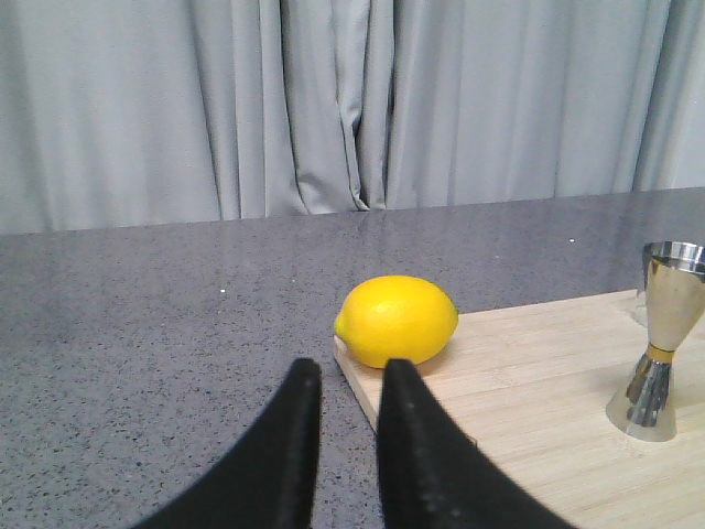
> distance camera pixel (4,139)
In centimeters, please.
60.2 centimeters.
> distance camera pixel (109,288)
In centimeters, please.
52.6 centimeters.
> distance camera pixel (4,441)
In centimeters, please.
33.2 centimeters.
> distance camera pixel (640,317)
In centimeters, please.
48.0 centimeters.
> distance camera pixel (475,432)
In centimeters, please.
33.1 centimeters.
